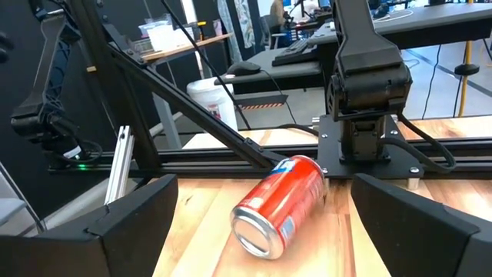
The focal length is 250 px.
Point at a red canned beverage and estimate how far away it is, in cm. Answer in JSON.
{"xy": [270, 212], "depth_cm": 23.2}
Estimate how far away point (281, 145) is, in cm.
43.5
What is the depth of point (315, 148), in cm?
40.5
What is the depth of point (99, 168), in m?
0.518
